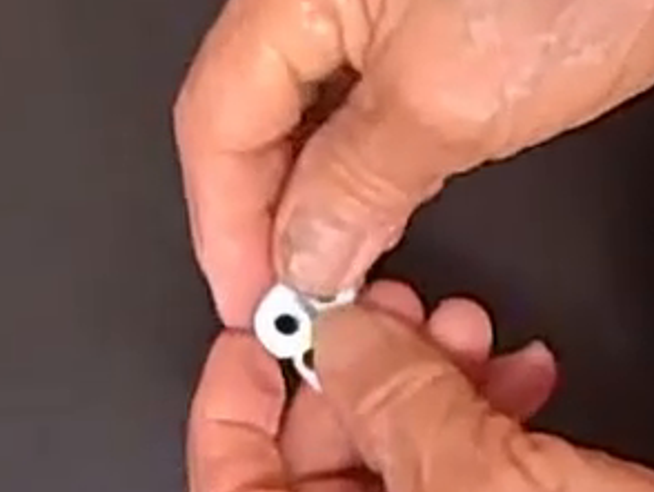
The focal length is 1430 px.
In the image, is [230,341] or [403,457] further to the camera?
[230,341]

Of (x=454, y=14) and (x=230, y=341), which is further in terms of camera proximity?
(x=230, y=341)

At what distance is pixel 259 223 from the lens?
0.281 m

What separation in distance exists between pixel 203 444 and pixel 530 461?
0.065 meters

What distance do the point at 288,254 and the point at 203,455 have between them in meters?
0.042

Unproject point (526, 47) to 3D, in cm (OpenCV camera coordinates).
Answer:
(3.5, -3.5, 24.9)

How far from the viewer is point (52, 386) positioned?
385 mm

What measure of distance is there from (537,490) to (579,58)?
7.4 cm

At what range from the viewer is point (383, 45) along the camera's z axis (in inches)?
10.03

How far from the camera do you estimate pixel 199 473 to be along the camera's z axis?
0.895 feet

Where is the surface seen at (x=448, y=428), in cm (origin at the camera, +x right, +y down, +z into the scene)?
(2.1, 3.2, 25.6)

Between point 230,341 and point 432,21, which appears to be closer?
point 432,21

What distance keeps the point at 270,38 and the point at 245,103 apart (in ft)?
0.044

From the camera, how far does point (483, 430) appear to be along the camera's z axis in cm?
25.4

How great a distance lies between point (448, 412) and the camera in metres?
0.258

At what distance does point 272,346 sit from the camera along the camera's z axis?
0.290 meters

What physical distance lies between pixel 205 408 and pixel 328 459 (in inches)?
1.06

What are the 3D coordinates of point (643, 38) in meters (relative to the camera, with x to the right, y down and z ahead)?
(0.056, -0.037, 0.253)

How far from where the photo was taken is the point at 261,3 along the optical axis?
0.255m

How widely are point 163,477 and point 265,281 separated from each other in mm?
113

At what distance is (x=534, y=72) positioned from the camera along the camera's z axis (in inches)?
9.87
